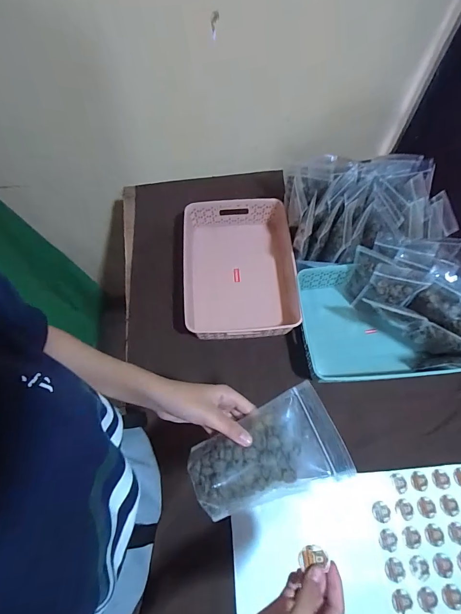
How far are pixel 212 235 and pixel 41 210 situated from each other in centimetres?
75.2

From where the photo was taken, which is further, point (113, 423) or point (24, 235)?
point (24, 235)

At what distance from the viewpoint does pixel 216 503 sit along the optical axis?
36.0 cm

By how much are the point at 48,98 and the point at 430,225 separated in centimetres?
97.2

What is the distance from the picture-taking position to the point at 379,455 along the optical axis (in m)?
0.573

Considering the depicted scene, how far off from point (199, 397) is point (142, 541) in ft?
0.795

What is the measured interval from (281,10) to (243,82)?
213 mm

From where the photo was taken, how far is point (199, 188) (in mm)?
840

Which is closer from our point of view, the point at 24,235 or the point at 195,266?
the point at 195,266

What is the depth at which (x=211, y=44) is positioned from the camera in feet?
2.292

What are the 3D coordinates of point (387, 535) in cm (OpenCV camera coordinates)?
(25.5, 37.2, 52.5)

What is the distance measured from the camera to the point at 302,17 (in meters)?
0.652

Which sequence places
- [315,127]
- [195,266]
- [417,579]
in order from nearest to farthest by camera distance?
[417,579], [195,266], [315,127]

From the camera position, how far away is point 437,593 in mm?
494

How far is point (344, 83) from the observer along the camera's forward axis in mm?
845

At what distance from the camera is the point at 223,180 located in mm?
849

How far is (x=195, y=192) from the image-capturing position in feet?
2.749

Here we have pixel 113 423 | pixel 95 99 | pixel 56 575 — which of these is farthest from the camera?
pixel 95 99

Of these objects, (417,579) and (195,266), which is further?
(195,266)

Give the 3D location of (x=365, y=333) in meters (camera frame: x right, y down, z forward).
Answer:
(0.284, 0.054, 0.672)

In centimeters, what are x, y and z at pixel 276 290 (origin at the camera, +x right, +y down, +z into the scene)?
(10.3, -3.7, 72.0)

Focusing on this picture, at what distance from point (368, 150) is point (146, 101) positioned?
0.682 metres

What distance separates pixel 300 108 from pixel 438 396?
2.711ft
